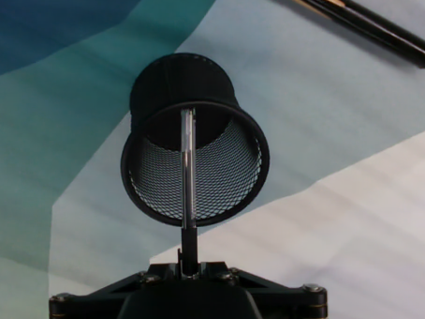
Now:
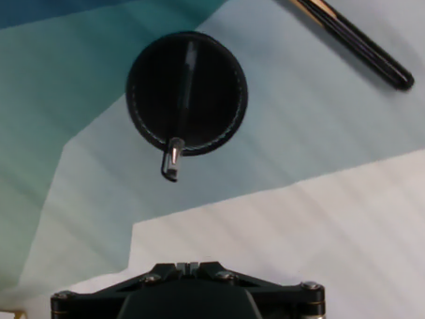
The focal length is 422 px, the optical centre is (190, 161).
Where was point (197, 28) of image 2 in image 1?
[177, 49]
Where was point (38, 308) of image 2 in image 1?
out of view
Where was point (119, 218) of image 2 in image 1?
[133, 256]
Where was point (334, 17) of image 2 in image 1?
[343, 6]
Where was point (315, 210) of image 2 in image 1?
[338, 203]
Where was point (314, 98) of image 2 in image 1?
[325, 95]
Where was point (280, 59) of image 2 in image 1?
[281, 62]
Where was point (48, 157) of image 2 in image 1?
[39, 218]
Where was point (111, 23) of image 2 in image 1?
[72, 66]
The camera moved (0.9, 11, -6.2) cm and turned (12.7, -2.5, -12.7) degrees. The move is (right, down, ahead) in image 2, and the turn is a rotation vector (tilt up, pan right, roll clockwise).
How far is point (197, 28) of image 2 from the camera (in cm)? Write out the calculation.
Match in image 1: (177, 49)
Lens distortion: small
Without the rotation = (177, 49) rotated by (-12.7, 2.5, 12.7) degrees = (209, 146)
Shift in y = 146 - 28 = 118 px
Pixels from centre = 146 - 161 = -15 px
Depth = (focal length * move down - pixels from centre * move ahead) / shift = (422 * 11 - (-15) * (-6.2)) / 118 = (4642 - 93) / 118 = 4549 / 118 = 38.6 cm
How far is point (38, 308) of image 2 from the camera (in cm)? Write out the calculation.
Match in image 1: out of view, so can't triangulate
Depth by eye: about 49.4 cm
